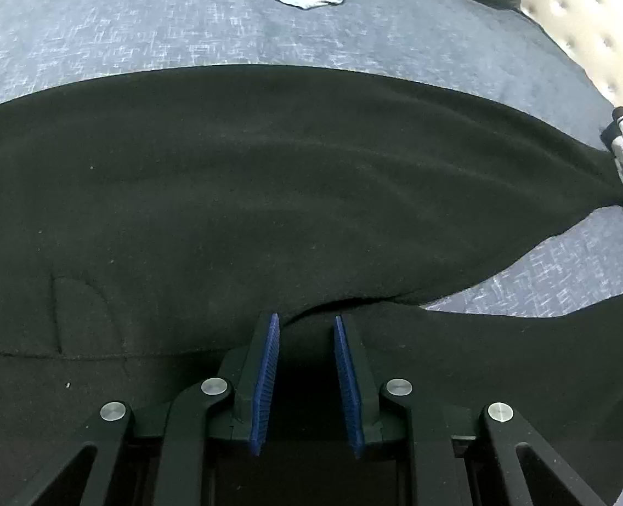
(1) Given 100 mm, is the spot at pixel (486, 180) nearer the camera than that? Return a boolean.
Solution: False
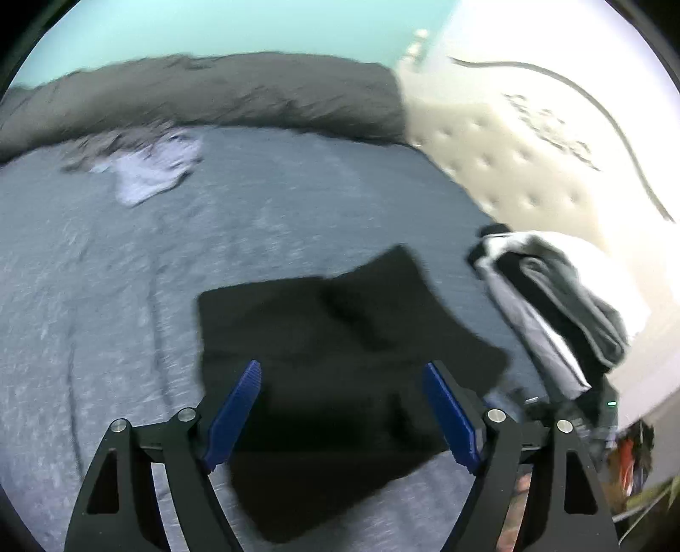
(2) Given 100 mm, is the spot at pixel (191, 385) nearer the camera than that? Return a boolean.
Solution: False
